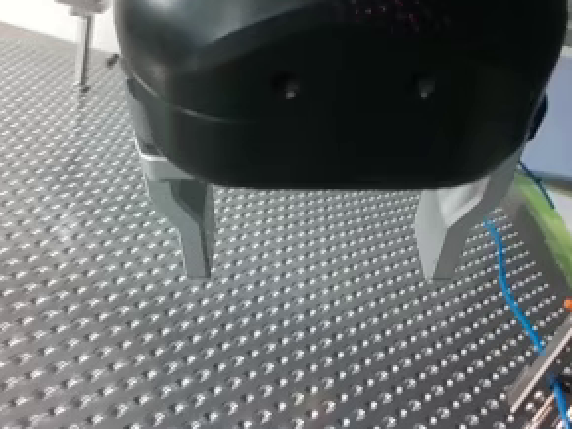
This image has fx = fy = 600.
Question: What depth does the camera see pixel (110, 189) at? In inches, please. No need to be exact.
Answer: around 20 inches

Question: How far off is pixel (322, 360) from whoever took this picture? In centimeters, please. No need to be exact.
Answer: around 41 centimeters

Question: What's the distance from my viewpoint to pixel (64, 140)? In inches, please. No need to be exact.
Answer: around 22 inches

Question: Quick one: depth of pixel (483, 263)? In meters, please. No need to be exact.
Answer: around 0.60 meters

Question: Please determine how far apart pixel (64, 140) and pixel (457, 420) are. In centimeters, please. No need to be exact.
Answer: around 42 centimeters

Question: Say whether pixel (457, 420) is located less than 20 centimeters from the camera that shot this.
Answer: no

